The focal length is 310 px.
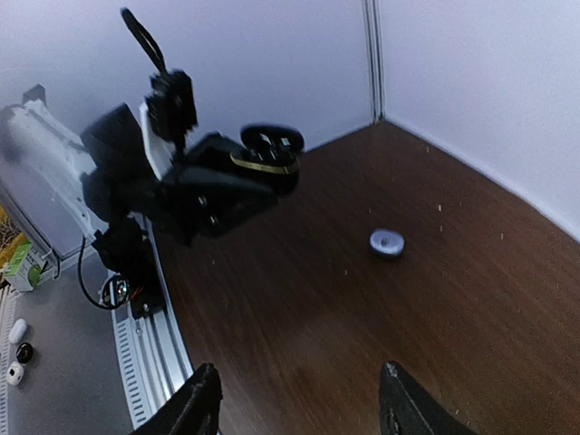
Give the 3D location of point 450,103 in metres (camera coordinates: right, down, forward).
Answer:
(0.377, -0.270, 0.642)

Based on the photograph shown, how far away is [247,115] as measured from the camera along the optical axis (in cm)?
72.3

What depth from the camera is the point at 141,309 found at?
19.39 inches

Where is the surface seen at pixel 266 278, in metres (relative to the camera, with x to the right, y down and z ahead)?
(-0.047, 0.108, 0.518)

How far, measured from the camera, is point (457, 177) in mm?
619

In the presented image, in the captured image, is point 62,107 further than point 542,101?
Yes

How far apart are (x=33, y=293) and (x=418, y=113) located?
1.123 metres

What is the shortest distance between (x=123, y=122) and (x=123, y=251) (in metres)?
0.278

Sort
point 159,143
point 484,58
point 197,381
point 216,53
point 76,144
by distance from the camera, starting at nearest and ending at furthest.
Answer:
point 197,381 < point 159,143 < point 76,144 < point 484,58 < point 216,53

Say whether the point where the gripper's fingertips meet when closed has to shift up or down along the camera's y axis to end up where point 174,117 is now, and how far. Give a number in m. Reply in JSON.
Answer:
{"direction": "up", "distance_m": 0.131}

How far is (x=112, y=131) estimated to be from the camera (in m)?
0.265

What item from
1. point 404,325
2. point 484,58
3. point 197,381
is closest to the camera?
point 197,381

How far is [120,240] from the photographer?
46.2cm

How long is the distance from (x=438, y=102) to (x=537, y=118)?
0.901ft

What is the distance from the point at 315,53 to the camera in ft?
2.357

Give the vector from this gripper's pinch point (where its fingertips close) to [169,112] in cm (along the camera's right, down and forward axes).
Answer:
(-9.7, -13.2, 11.9)

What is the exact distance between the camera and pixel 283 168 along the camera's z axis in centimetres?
21.9

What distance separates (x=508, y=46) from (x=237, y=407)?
77.1cm

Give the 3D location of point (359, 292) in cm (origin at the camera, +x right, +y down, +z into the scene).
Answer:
(10.2, 12.0, 46.7)

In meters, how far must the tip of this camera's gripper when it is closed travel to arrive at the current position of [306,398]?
0.326

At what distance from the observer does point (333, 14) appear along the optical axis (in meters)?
0.675

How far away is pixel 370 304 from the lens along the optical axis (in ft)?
1.470

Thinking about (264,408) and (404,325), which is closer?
(264,408)

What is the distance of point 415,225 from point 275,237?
0.877ft

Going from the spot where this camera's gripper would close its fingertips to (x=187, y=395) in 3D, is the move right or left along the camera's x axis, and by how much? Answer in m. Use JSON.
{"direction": "left", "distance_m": 0.030}

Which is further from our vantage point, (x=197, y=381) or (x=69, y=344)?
(x=69, y=344)

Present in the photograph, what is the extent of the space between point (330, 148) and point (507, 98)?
0.452 metres
